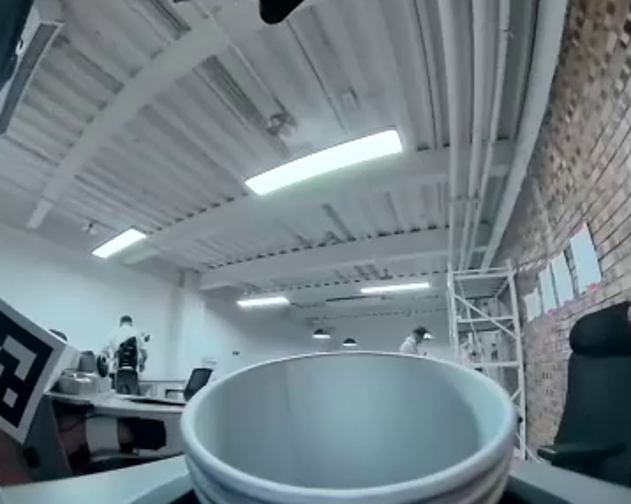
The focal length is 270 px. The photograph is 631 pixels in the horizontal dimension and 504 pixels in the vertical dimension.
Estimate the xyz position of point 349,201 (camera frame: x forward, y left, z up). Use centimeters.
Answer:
(307.7, -38.1, 57.8)

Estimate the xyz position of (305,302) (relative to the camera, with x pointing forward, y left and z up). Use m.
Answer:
(4.857, 0.190, -0.909)

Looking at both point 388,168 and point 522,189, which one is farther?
point 388,168

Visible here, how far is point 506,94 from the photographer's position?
1.55 meters

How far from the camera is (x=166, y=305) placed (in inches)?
169.56

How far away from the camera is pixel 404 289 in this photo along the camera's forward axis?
408.9cm

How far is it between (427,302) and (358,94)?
3769mm

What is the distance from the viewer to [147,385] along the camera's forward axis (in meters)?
3.38

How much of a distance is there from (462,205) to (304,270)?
2.42m

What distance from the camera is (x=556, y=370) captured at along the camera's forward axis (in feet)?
3.53

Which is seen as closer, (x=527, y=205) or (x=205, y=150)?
(x=527, y=205)

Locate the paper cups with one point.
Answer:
(348, 471)

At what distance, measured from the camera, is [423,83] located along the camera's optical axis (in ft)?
5.61

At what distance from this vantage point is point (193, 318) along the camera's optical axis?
15.044ft

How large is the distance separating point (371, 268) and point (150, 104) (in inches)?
141.68

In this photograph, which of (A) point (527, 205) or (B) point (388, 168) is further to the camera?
(B) point (388, 168)

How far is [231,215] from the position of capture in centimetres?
300.3

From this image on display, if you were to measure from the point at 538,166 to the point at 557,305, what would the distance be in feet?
2.84
